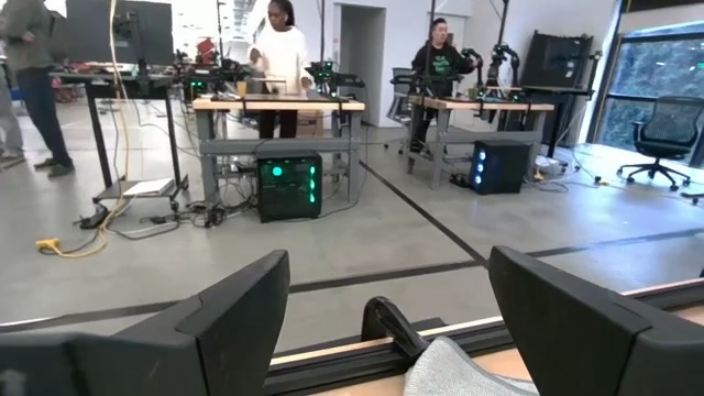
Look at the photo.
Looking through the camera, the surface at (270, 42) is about 9.3 ft away.
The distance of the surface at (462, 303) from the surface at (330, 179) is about 6.3 ft.
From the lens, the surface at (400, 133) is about 17.5 ft away.
